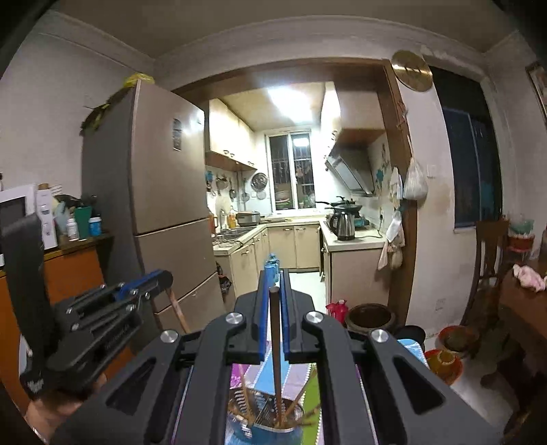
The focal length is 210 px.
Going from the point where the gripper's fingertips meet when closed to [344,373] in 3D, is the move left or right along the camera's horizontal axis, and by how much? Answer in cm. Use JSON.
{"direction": "right", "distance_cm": 2.0}

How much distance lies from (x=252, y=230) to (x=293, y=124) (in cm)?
186.0

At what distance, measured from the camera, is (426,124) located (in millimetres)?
1023

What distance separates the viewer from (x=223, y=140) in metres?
2.043

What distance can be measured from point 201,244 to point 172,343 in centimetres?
116.7

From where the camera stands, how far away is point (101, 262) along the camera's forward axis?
824 millimetres

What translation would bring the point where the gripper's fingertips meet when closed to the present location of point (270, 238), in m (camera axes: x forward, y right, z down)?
(3.020, -0.071, 0.143)

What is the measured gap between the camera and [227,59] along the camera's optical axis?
116.9cm

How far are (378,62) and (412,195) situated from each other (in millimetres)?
970

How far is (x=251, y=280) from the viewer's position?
2208mm

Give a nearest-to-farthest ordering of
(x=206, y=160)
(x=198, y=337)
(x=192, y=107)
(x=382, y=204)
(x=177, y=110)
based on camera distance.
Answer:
(x=198, y=337), (x=177, y=110), (x=192, y=107), (x=382, y=204), (x=206, y=160)

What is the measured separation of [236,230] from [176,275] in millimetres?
1798

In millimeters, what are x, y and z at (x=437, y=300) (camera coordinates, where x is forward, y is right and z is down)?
(1185, 1254, 574)

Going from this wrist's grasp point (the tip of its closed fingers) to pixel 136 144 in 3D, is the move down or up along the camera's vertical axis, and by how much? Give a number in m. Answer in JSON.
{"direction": "up", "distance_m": 0.372}

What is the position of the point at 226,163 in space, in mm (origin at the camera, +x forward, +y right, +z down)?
(2475, -601, -784)

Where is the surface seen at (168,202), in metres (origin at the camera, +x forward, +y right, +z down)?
(0.892, -0.503, -0.113)

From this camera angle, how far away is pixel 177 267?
0.935 m

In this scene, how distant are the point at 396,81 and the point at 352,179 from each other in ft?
4.321

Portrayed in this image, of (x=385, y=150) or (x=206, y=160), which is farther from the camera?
(x=206, y=160)

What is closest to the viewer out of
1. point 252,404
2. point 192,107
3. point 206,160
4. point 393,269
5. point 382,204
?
point 252,404

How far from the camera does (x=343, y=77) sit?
126.0 cm

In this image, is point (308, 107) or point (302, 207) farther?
point (302, 207)

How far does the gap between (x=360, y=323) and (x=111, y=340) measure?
67.55 inches

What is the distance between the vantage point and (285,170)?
351.3 cm

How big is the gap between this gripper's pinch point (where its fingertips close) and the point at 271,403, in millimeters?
323

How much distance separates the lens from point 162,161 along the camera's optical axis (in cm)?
84.6

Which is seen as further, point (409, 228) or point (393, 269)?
point (393, 269)
